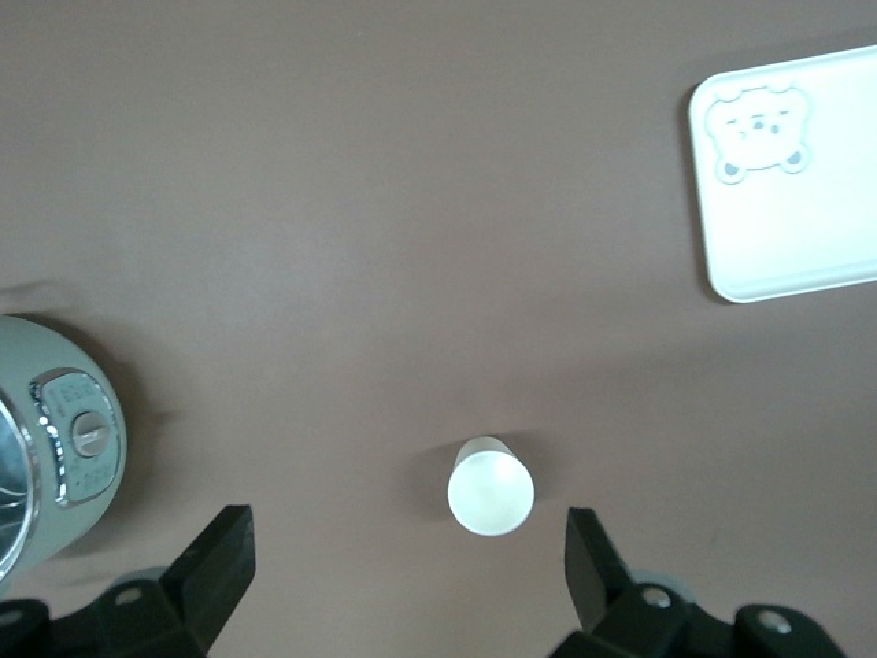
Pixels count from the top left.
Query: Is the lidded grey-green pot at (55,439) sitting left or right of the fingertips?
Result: left
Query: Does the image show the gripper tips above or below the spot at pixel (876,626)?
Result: above
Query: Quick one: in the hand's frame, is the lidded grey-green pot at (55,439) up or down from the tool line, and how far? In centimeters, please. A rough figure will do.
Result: down: 5 cm
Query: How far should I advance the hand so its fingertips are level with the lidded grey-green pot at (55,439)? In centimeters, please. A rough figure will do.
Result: 27 cm
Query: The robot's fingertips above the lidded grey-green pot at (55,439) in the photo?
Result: no
